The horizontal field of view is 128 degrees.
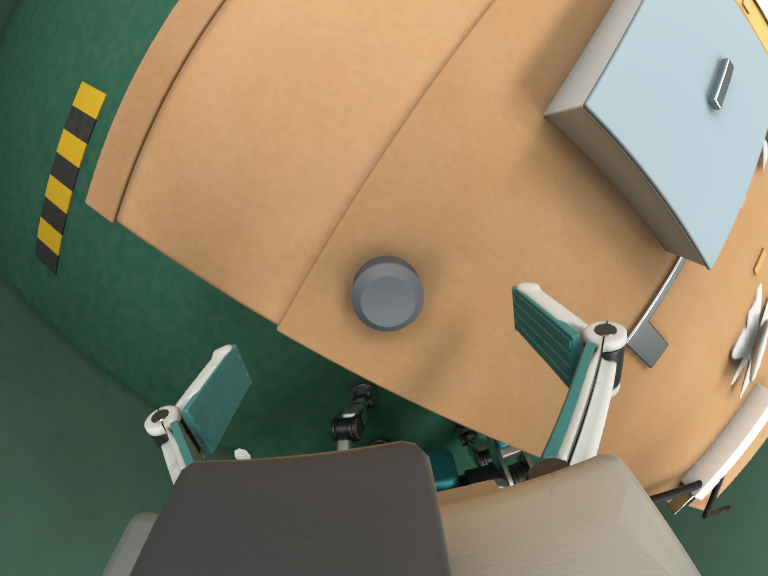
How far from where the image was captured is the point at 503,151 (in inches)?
7.72

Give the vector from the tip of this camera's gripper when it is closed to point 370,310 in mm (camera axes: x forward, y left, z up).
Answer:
(31, 3, 12)

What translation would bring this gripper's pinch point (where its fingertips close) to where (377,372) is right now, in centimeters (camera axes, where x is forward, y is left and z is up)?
(7.2, 0.0, -3.6)

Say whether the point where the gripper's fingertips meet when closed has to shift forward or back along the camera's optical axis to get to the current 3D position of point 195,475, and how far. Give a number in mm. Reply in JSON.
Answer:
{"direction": "back", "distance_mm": 138}

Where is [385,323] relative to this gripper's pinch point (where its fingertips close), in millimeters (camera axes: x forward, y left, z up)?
(34, -6, 4)

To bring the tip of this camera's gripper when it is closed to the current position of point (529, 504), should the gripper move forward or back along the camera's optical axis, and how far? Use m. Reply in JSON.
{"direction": "back", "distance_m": 0.130}

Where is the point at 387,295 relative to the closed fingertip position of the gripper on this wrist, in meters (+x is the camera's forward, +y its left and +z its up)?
(0.028, -0.007, 0.021)

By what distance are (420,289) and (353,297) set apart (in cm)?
4.0

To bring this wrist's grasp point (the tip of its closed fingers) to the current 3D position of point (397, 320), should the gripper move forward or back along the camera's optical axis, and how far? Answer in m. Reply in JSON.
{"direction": "forward", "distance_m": 0.033}

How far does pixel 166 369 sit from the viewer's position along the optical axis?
1063 mm

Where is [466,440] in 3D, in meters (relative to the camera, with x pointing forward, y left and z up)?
(1.103, -0.288, -0.533)

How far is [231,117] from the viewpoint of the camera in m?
0.187

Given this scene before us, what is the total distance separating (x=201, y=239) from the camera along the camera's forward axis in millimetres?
212

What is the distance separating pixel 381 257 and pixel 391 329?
45 mm

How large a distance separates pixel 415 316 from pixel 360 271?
0.141 ft

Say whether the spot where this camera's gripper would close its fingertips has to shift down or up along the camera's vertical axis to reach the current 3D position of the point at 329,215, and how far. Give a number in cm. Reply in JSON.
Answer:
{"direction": "up", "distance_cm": 7.1}

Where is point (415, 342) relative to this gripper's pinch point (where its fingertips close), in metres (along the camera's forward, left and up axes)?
(0.065, -0.026, -0.013)

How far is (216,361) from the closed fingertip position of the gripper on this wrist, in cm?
8.0

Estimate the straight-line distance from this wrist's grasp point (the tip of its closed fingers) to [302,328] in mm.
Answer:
78

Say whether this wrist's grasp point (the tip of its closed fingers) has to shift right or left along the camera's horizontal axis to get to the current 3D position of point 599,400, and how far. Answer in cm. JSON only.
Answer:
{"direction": "right", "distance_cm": 6.8}
